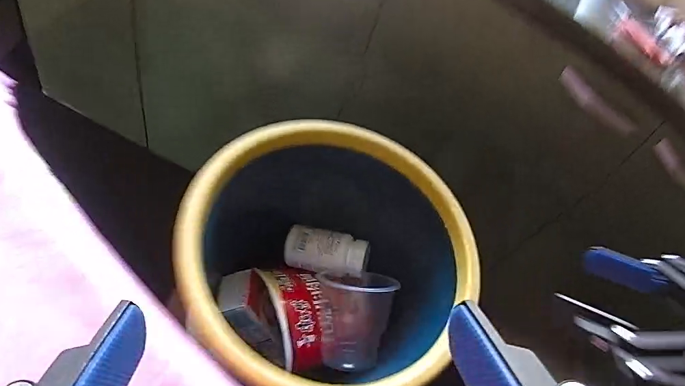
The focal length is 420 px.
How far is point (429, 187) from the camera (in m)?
0.360
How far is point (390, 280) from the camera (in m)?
0.426
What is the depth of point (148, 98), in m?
0.851
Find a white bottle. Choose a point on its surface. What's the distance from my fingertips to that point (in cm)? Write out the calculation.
Where the fingertips would meet: at (295, 305), depth ≈ 13.1 cm
White bottle: at (309, 248), depth ≈ 43.9 cm
Forward = object depth - fingertip depth = 43.9 - 13.1 = 30.8 cm
Right of the fingertips ≈ 1.4 cm
Down from the fingertips ≈ 2.1 cm
Straight-line distance = √(forward² + right² + down²) = √(30.8² + 1.4² + 2.1²) = 30.9 cm
